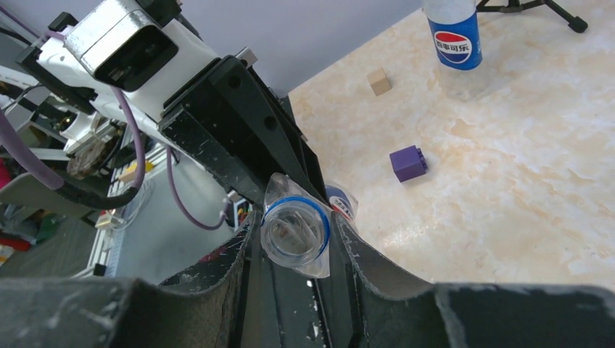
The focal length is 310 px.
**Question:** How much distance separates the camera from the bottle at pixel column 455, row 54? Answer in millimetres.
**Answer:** 401 millimetres

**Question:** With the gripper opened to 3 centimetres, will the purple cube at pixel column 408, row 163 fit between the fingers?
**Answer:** No

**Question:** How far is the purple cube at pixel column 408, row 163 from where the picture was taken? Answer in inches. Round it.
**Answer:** 17 inches

